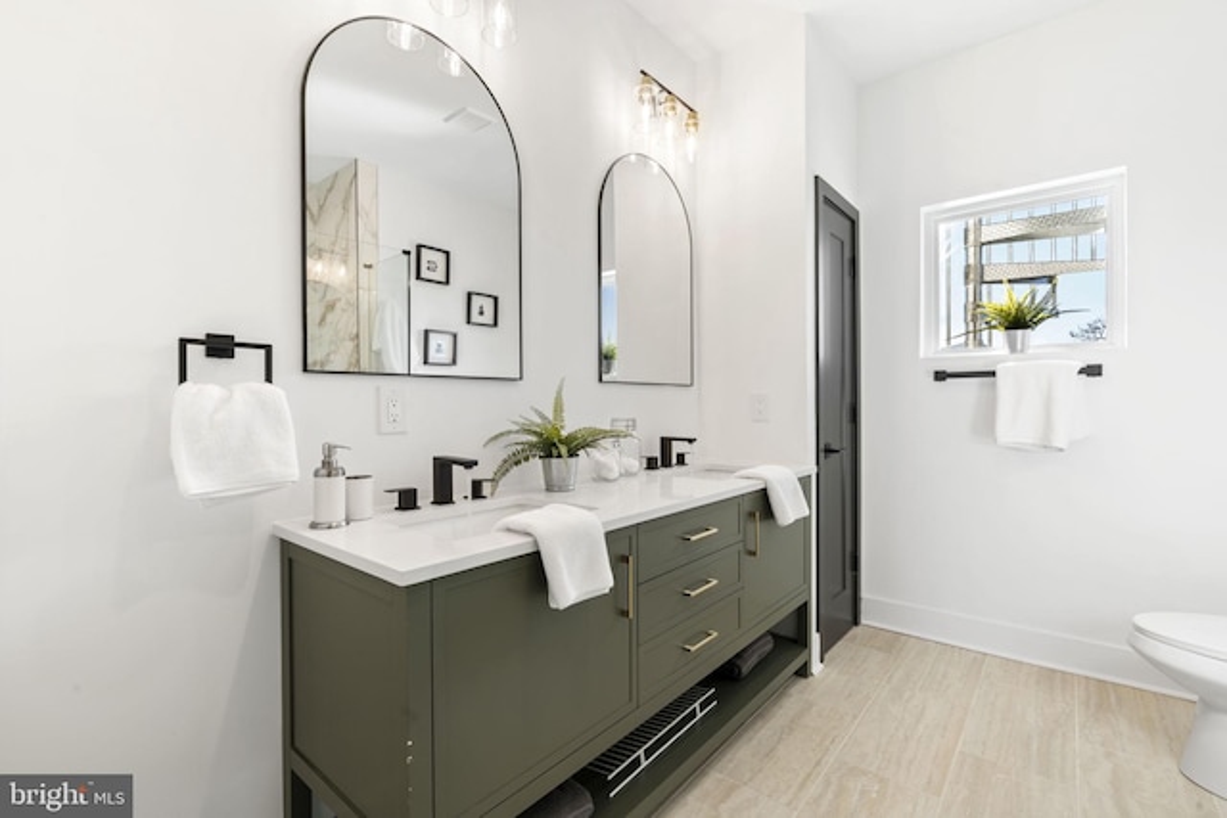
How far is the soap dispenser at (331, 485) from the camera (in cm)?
126.5
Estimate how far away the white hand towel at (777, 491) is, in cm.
201.0
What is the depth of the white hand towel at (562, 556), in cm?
119.8
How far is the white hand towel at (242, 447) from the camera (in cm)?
108.0
